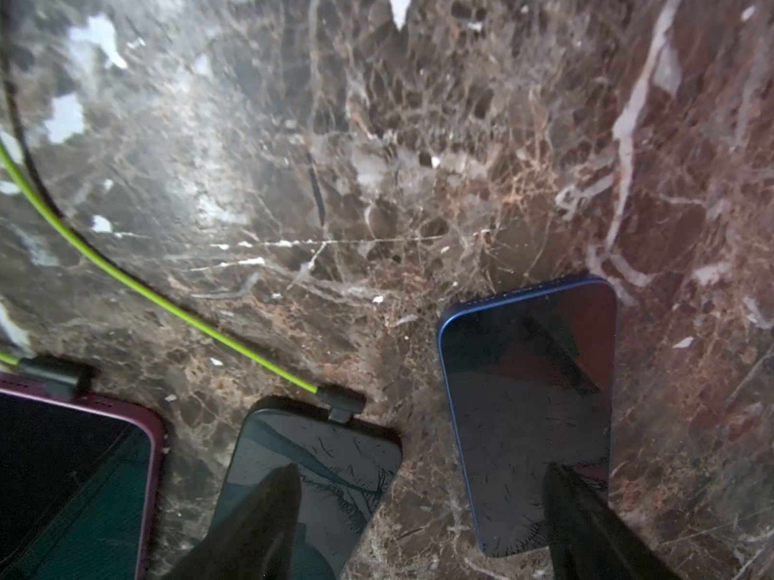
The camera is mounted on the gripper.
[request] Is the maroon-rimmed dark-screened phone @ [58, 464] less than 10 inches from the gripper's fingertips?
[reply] Yes.
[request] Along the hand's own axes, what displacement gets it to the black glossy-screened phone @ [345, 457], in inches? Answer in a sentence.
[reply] Measured from the fingertips in gripper coordinates, the black glossy-screened phone @ [345, 457] lies 1.3 inches to the left, 1.5 inches down and 1.5 inches forward.
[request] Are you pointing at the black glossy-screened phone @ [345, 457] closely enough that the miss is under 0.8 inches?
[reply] No.
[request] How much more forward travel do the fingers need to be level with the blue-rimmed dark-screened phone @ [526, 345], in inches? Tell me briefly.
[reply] 1.8 inches ahead.
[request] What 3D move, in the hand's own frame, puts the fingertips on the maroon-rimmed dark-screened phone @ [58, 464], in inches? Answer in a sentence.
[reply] Shift 5.9 inches to the left, 1.1 inches down and 1.1 inches forward.
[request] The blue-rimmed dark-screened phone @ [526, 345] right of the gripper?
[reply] Yes.
